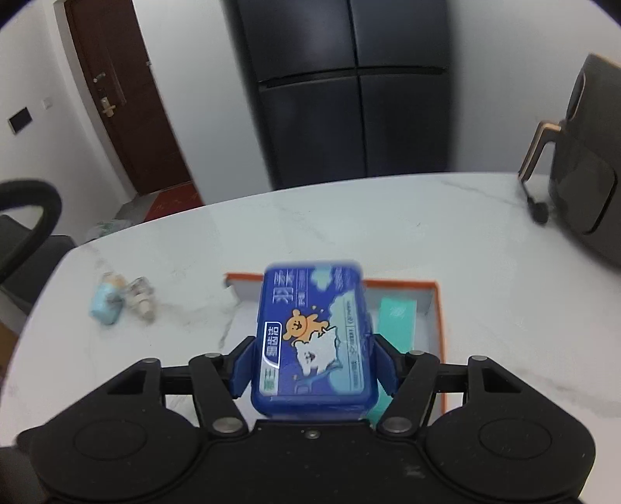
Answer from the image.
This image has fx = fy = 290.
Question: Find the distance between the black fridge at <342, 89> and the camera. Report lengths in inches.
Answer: 37.8 in

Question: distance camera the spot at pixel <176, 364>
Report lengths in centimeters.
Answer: 29.6 cm

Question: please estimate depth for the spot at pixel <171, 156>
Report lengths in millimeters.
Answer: 1910 mm

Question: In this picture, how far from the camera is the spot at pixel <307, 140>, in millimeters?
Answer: 1124 mm

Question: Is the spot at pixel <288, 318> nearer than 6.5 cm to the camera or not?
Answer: no

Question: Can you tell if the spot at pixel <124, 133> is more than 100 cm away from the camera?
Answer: yes

